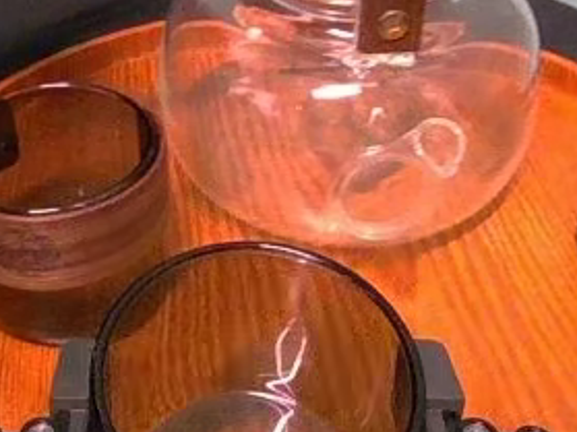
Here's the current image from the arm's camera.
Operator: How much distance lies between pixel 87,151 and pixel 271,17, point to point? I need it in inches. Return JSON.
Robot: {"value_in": 3.2}
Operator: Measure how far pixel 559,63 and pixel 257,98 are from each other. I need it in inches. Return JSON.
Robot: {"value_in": 6.8}
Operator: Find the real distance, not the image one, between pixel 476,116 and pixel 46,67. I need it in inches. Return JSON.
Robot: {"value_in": 7.8}
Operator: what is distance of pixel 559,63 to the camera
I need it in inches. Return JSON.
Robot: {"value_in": 14.6}
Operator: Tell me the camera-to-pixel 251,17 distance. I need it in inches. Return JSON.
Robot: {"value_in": 10.6}
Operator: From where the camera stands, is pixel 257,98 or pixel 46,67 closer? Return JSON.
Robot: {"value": "pixel 257,98"}
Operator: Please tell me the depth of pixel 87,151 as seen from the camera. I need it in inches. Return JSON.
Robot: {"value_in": 11.2}
